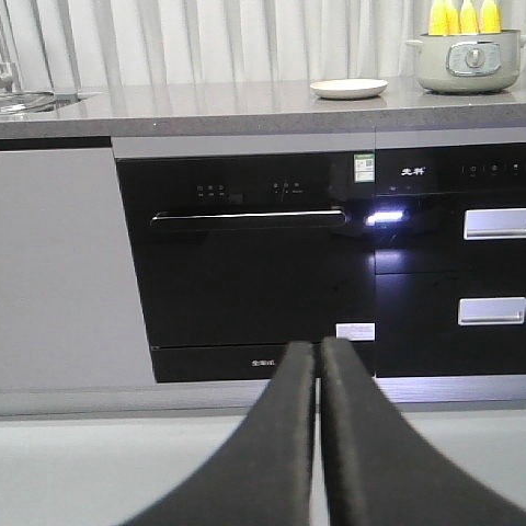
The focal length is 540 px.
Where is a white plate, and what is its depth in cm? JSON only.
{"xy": [341, 92], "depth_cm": 127.3}
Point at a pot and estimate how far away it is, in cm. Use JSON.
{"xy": [455, 63], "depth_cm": 123.1}
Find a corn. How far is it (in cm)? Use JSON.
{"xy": [492, 27], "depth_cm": 132.9}
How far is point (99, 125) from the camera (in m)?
1.182
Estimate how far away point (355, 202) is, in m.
1.249
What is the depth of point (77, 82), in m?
1.755
